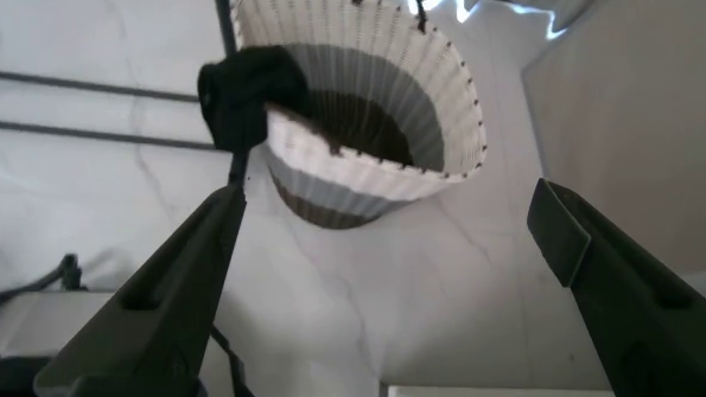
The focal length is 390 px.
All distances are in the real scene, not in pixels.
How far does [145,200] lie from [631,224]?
120.7 cm

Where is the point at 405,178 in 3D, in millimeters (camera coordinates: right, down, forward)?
(85, -33, 634)

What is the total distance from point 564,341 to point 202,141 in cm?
111.6

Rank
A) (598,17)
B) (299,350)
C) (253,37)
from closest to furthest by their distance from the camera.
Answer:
(253,37) → (299,350) → (598,17)

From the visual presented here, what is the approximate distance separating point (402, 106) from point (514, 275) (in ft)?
1.866

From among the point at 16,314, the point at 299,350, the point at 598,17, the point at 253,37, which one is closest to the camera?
the point at 16,314

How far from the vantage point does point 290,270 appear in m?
0.966

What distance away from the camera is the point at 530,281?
1.066 metres

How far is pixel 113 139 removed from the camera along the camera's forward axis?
100.3cm

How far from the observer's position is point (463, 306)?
1007 mm

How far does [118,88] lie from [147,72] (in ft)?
0.297

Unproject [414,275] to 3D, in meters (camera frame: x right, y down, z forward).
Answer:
(0.162, 0.205, 1.014)

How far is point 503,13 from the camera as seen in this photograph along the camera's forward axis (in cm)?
144.2

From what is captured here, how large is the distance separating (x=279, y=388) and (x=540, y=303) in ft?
2.363

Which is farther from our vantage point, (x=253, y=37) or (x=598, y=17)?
(x=598, y=17)

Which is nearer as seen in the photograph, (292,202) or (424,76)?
(424,76)

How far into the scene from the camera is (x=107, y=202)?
944mm

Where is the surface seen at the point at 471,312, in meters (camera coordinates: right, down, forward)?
(0.312, 0.301, 1.004)

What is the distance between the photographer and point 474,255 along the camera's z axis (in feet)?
3.494

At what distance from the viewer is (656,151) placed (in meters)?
0.883

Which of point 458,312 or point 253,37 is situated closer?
point 253,37

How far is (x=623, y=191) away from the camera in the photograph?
95.6 centimetres

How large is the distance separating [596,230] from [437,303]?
0.886 metres
